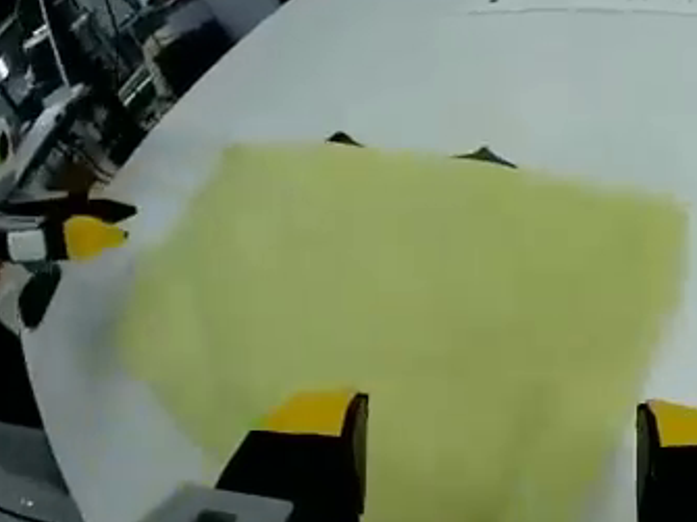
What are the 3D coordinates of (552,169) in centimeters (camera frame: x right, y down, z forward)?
(10.9, -4.9, 21.5)

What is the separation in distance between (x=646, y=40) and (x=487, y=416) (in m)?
0.282

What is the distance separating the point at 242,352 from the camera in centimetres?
25.3

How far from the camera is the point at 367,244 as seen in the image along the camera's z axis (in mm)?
247

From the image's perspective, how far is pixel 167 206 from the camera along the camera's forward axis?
424 mm

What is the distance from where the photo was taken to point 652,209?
0.553 feet

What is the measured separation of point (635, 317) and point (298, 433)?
13.9 centimetres

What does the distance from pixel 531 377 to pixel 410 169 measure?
148 mm

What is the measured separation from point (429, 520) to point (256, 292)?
0.555 ft

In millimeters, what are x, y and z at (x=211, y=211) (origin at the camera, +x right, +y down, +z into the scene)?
(-118, -38, 358)

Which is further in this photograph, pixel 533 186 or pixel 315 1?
pixel 315 1

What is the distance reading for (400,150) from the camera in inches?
11.12

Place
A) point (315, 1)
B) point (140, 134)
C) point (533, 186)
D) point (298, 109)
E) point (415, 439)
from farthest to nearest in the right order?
1. point (140, 134)
2. point (315, 1)
3. point (298, 109)
4. point (533, 186)
5. point (415, 439)

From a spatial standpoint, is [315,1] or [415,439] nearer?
[415,439]

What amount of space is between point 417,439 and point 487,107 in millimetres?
215

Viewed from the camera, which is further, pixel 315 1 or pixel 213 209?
pixel 315 1

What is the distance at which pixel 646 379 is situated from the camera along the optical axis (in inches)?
5.35

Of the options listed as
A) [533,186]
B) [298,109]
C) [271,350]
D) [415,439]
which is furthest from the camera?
[298,109]

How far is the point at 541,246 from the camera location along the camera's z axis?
189 millimetres

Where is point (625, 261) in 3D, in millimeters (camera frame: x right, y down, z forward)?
(118, 3, 163)

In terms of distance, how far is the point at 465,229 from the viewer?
0.216 metres

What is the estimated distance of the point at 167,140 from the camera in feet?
1.807

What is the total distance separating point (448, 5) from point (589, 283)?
0.368 m
